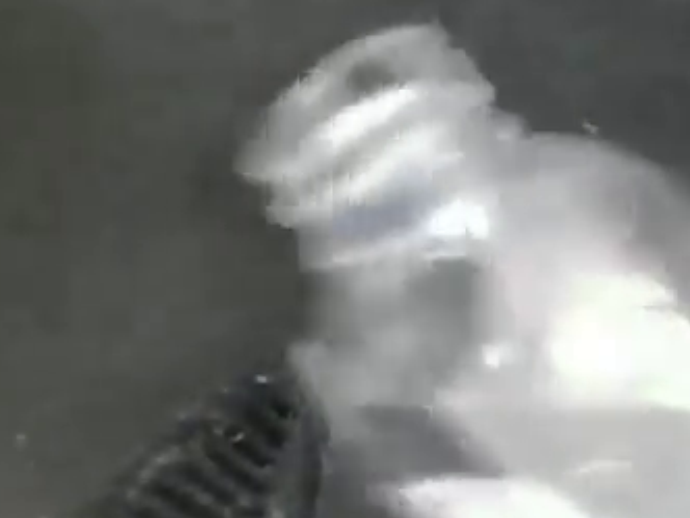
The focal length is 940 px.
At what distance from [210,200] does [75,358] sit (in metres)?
0.031

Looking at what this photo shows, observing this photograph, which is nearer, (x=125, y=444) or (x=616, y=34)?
(x=616, y=34)

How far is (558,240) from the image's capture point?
0.355 feet

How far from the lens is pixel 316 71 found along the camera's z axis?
0.104m

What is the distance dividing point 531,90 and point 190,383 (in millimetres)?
61

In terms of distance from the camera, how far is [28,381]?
5.14 inches

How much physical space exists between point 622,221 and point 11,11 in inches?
2.79

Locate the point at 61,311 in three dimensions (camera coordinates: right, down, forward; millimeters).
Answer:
(-36, 7, 123)

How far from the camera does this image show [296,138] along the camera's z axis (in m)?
0.106

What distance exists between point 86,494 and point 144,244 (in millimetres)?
47

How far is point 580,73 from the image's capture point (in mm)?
106

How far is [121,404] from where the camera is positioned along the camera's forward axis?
13.4 cm

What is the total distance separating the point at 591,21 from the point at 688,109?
0.058 feet

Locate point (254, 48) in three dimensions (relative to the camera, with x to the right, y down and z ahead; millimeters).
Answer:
(-10, -23, 102)

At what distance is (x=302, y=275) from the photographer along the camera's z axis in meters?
0.120

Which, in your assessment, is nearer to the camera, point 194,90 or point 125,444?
point 194,90

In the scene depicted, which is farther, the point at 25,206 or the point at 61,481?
the point at 61,481

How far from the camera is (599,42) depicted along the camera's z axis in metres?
0.104

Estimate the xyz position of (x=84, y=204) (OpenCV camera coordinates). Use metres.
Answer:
(-0.030, -0.006, 0.114)

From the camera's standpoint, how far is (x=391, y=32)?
102 mm
